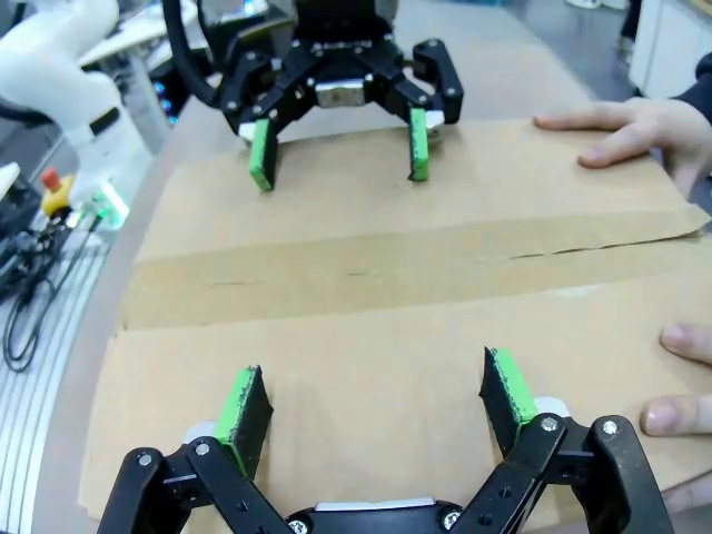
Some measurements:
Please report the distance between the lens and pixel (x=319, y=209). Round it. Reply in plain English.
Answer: The z-distance from the camera to pixel (x=319, y=209) is 22 cm.
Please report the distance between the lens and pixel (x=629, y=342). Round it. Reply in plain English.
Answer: The z-distance from the camera to pixel (x=629, y=342) is 14 cm.
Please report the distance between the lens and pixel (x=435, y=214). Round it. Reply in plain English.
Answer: The z-distance from the camera to pixel (x=435, y=214) is 21 cm.
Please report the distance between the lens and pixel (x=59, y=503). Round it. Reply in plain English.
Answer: The z-distance from the camera to pixel (x=59, y=503) is 22 cm.
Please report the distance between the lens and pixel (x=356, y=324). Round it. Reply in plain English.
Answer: The z-distance from the camera to pixel (x=356, y=324) is 16 cm.
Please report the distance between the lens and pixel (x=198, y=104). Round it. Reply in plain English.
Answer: The z-distance from the camera to pixel (x=198, y=104) is 54 cm.
